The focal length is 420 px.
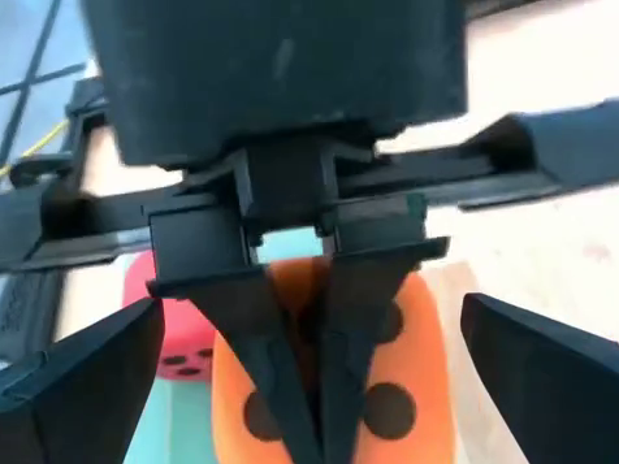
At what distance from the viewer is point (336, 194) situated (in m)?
0.11

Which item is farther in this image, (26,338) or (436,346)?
(26,338)

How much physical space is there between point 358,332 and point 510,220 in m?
0.26

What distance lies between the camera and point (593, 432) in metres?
0.07

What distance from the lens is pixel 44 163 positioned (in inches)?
16.43

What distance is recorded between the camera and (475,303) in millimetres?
106

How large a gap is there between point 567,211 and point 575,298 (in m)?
0.07

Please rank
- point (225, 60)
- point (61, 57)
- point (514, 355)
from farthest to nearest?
point (61, 57), point (514, 355), point (225, 60)

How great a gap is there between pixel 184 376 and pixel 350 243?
8.30 inches

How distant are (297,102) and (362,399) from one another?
9.0 centimetres

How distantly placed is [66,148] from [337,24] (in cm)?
47.6

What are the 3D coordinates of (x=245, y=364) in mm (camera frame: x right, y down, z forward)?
(-18, 37, 117)

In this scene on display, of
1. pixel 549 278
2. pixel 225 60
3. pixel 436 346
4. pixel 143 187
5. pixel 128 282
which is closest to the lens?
pixel 225 60

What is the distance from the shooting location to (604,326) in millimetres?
283

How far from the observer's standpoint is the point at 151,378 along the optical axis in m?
0.10

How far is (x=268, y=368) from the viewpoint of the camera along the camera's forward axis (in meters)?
0.12

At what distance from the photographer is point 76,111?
0.48 m

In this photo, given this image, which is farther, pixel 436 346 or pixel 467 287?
pixel 467 287

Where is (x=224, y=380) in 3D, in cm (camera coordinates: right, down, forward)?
(-2.8, 4.8, 13.4)

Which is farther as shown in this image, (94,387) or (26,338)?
(26,338)

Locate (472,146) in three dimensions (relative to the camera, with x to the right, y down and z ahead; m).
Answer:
(0.046, -0.025, 0.125)

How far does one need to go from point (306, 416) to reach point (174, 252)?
60 millimetres

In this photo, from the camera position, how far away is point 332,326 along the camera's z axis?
118 mm
